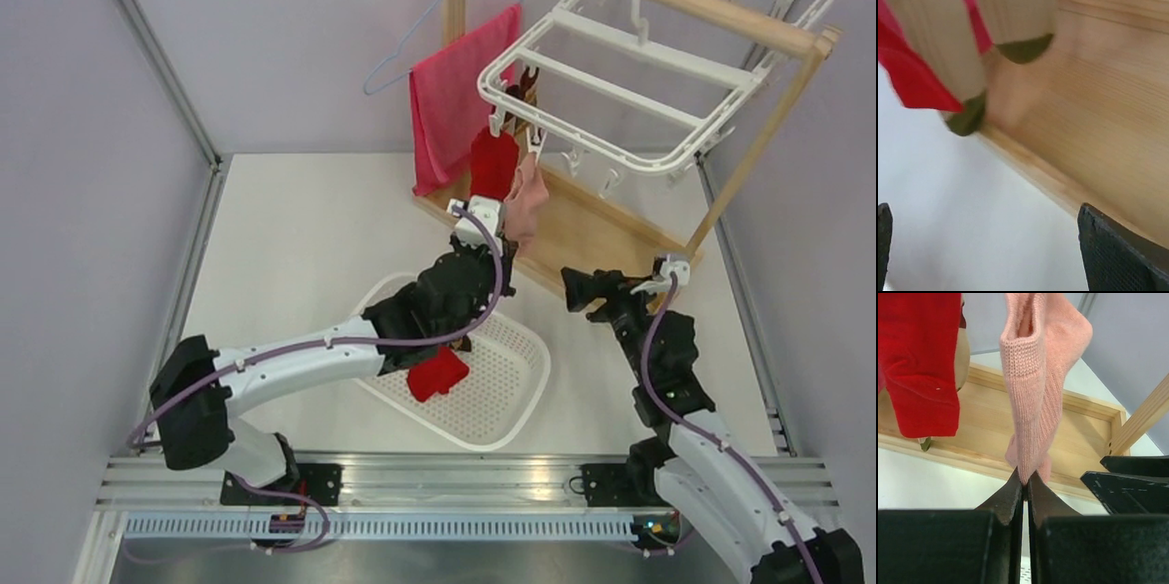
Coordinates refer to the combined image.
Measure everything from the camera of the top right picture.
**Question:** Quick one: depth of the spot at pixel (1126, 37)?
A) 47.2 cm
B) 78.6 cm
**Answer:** A

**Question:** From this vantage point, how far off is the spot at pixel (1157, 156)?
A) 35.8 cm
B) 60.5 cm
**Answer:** A

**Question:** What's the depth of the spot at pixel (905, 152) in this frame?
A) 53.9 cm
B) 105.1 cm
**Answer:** A

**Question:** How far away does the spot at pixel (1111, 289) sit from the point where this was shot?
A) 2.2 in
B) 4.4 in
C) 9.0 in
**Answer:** B

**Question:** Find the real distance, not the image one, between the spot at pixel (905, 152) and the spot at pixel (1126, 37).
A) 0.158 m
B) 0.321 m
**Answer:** B

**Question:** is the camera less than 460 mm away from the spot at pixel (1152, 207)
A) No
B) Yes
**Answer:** B

